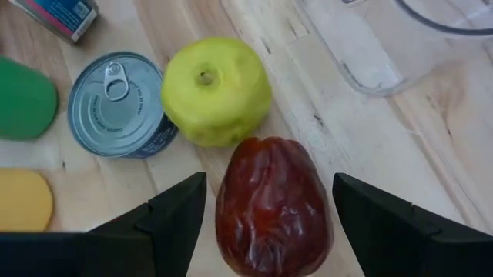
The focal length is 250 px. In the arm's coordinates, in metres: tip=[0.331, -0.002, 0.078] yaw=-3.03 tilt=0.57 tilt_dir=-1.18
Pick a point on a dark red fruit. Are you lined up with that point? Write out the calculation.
Dark red fruit: pixel (271, 207)
Spot straight below the gripper: (274, 183)
Error right in the image ≈ -0.001 m
Error up in the image ≈ -0.012 m
Image right, in the arm's axes = (cos(yaw), sin(yaw)) = (cos(-3.03), sin(-3.03)) = (-0.994, -0.111)
Image up, in the arm's axes = (-sin(yaw), cos(yaw)) = (0.111, -0.994)
Move = error right × image right + error up × image up = -0.001 × (-0.994, -0.111) + (-0.012) × (0.111, -0.994) = (0.000, 0.012) m
Goal = tip + move = (0.331, -0.002) + (0.000, 0.012) = (0.331, 0.010) m
Distance to move = √(0.000² + 0.012²) = 0.012 m
Lined up (within 0.02 m)? 0.012 < 0.02, so yes
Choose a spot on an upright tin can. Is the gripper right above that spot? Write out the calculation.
Upright tin can: pixel (118, 104)
Spot straight below the gripper: (274, 183)
Error right in the image ≈ -0.127 m
Error up in the image ≈ 0.063 m
Image right, in the arm's axes = (cos(yaw), sin(yaw)) = (cos(-3.03), sin(-3.03)) = (-0.994, -0.111)
Image up, in the arm's axes = (-sin(yaw), cos(yaw)) = (0.111, -0.994)
Move = error right × image right + error up × image up = -0.127 × (-0.994, -0.111) + 0.063 × (0.111, -0.994) = (0.133, -0.049) m
Goal = tip + move = (0.331, -0.002) + (0.133, -0.049) = (0.464, -0.051) m
Distance to move = √(0.133² + (-0.049)²) = 0.142 m
Lined up (within 0.02 m)? 0.142 ≥ 0.02, so no
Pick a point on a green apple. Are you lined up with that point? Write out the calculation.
Green apple: pixel (216, 91)
Spot straight below the gripper: (274, 183)
Error right in the image ≈ -0.034 m
Error up in the image ≈ 0.054 m
Image right, in the arm's axes = (cos(yaw), sin(yaw)) = (cos(-3.03), sin(-3.03)) = (-0.994, -0.111)
Image up, in the arm's axes = (-sin(yaw), cos(yaw)) = (0.111, -0.994)
Move = error right × image right + error up × image up = -0.034 × (-0.994, -0.111) + 0.054 × (0.111, -0.994) = (0.040, -0.050) m
Goal = tip + move = (0.331, -0.002) + (0.040, -0.050) = (0.371, -0.052) m
Distance to move = √(0.040² + (-0.050)²) = 0.064 m
Lined up (within 0.02 m)? 0.064 ≥ 0.02, so no
